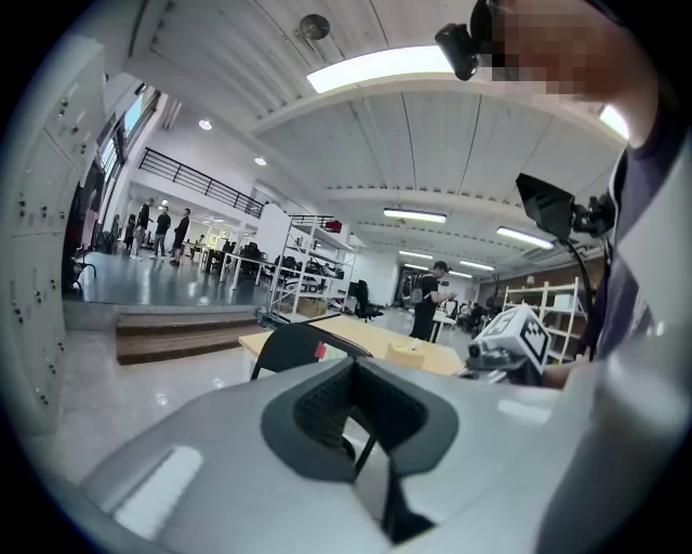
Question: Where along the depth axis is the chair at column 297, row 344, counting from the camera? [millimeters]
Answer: 461 mm.

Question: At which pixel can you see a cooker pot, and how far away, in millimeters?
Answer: No cooker pot in this image.

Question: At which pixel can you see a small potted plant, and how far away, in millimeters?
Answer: Not in the image.

